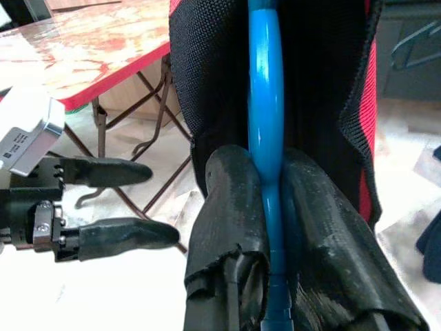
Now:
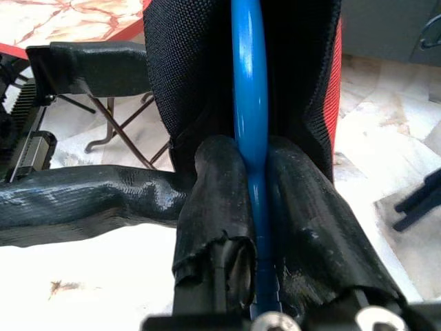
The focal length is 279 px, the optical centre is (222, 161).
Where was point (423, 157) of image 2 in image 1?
[416, 184]
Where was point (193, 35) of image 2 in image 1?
moved
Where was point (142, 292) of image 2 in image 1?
out of view
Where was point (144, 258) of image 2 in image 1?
[139, 317]
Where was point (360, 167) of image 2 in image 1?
hidden
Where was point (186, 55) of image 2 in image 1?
moved
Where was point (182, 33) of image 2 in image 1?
moved
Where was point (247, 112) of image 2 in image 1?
moved
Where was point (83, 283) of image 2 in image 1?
out of view
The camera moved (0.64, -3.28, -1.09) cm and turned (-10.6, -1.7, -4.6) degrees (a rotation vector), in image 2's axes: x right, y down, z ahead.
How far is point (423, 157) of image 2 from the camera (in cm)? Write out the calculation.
Same point in image 1: (416, 184)
Lens distortion: small
With the camera's turn undone = (416, 184) rotated by (10.6, 1.7, 4.6) degrees = (427, 148)
Parallax in y = 148 − 157 = -9 px, too small to triangulate
Estimated depth ≈ 109.8 cm
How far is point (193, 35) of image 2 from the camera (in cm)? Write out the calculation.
Same point in image 1: it moved, so can't triangulate
Estimated depth ≈ 8.1 cm
